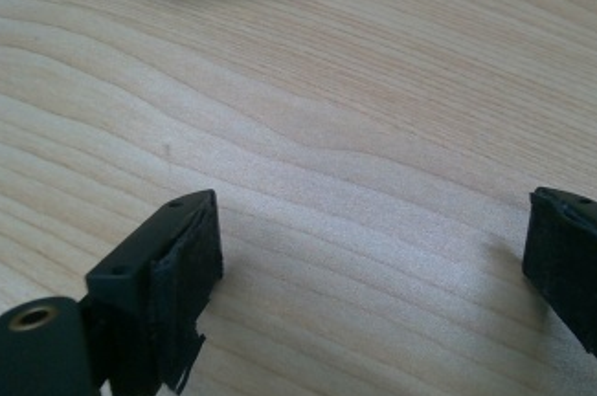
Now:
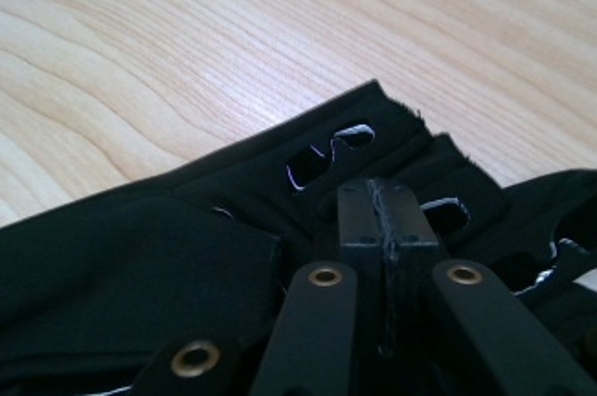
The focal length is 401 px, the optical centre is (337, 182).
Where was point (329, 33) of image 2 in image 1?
out of view
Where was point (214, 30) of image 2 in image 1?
out of view
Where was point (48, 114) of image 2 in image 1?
out of view
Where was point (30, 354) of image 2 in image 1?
out of view
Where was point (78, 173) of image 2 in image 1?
out of view
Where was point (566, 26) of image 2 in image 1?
out of view
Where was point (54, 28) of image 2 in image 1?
out of view
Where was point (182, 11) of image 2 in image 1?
out of view
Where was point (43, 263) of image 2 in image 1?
out of view
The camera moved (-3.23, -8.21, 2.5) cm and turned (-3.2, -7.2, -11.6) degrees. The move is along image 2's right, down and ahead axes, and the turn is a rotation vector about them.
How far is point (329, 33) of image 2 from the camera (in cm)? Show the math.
In image 1: out of view, so can't triangulate
Depth by eye ≈ 15.7 cm
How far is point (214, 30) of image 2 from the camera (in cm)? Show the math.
In image 1: out of view, so can't triangulate
Depth by eye ≈ 15.9 cm
